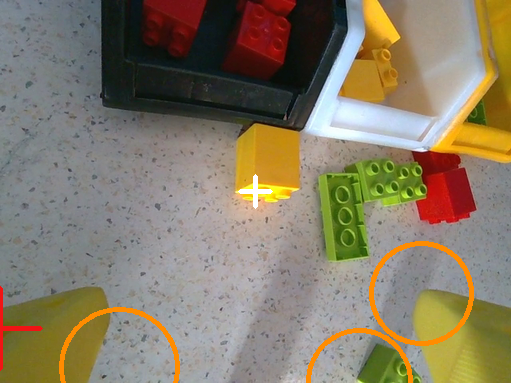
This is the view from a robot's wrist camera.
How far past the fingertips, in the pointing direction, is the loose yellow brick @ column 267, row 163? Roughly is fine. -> Approximately 11 cm
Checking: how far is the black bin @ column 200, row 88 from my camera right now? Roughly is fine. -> Approximately 17 cm
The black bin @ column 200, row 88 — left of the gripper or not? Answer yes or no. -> Yes
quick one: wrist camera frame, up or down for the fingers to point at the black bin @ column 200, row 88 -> Up
